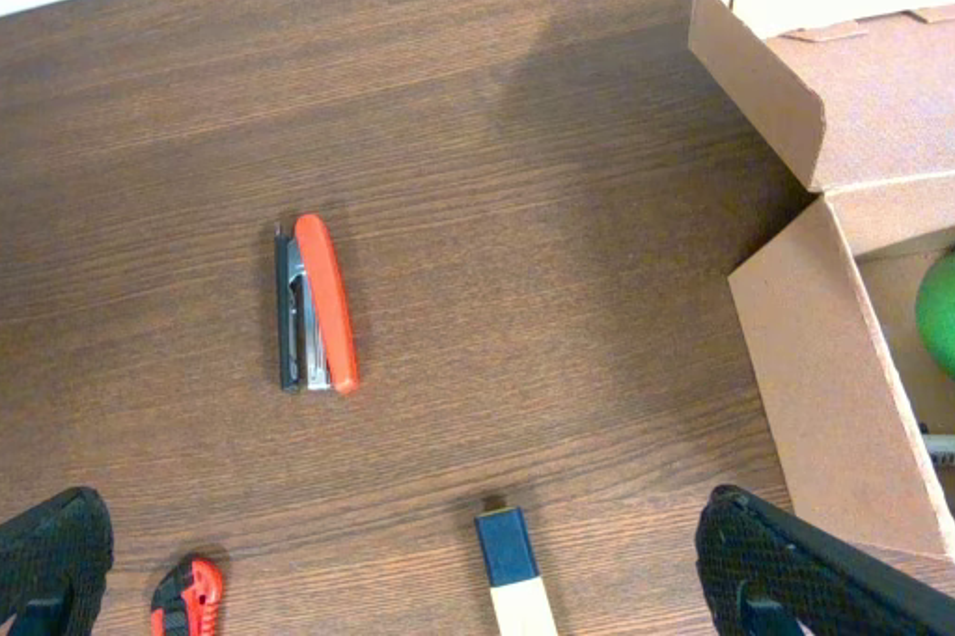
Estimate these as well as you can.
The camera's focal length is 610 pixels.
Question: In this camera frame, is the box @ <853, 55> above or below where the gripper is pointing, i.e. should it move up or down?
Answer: Shift up, then it points at the box @ <853, 55>.

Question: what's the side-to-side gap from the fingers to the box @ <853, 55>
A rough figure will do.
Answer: Approximately 21 centimetres right.

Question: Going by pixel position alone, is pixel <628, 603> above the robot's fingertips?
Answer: No.

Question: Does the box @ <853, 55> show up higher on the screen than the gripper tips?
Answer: Yes.

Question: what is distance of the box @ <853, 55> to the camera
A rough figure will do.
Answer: Somewhere near 28 centimetres.

